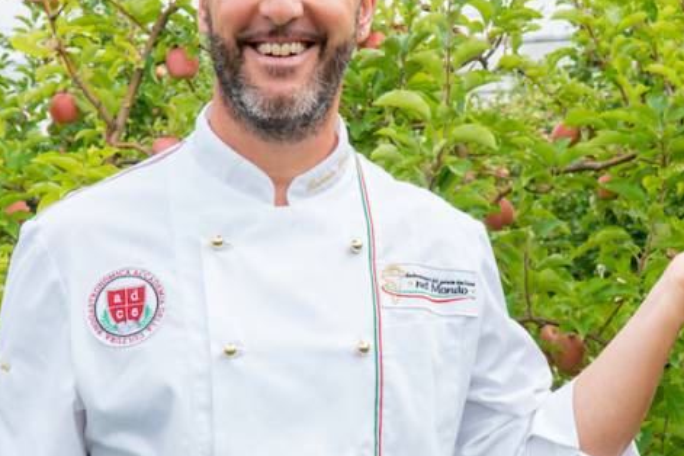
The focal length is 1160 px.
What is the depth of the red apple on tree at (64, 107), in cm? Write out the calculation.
Endpoints: (63, 91), (63, 124)
True size ≈ 9.0 cm
Size in the image = 124 - 91 = 33 px
Depth = focal length · true size / size in the image = 1160 · 9.0 / 33 = 316.4 cm
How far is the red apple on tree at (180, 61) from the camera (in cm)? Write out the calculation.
Endpoints: (165, 63), (198, 63)
True size ≈ 8.5 cm
Size in the image = 198 - 165 = 33 px
Depth = focal length · true size / size in the image = 1160 · 8.5 / 33 = 298.8 cm
